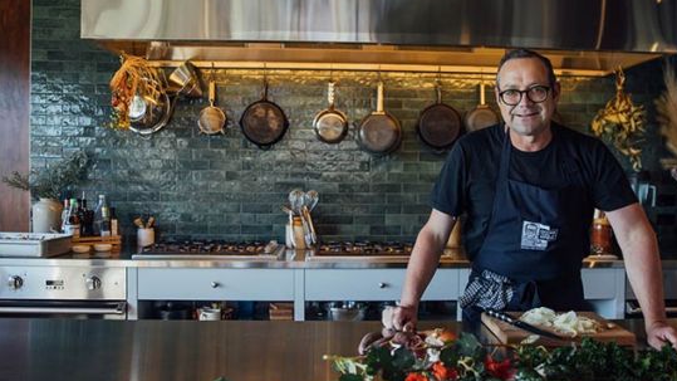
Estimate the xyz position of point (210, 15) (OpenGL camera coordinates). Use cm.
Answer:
(-67, 92, -372)

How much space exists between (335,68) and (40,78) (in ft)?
6.20

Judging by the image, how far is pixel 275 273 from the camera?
12.8 ft

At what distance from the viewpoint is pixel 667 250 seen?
14.1 ft

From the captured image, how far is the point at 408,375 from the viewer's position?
1.49 meters

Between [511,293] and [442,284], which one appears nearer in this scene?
[511,293]

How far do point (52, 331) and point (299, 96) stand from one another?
8.98 feet

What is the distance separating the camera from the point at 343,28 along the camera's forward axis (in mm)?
3753

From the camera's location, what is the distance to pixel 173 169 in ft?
15.3

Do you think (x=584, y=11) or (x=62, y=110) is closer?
(x=584, y=11)

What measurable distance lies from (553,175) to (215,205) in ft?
8.81

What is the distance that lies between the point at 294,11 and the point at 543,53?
4.75ft

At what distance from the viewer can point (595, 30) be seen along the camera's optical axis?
3755 millimetres

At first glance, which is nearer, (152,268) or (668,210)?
(152,268)

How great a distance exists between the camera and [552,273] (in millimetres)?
2519

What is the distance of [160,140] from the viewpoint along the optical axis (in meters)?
4.65

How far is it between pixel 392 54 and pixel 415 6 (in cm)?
60

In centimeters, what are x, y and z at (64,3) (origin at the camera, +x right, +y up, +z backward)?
(-174, 119, -457)

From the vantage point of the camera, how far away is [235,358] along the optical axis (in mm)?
1851

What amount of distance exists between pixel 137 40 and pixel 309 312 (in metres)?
1.79

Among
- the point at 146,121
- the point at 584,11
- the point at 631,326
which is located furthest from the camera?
the point at 146,121

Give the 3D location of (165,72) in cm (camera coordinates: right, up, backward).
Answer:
(-112, 76, -459)

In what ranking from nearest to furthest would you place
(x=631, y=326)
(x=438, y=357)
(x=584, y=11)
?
(x=438, y=357) → (x=631, y=326) → (x=584, y=11)
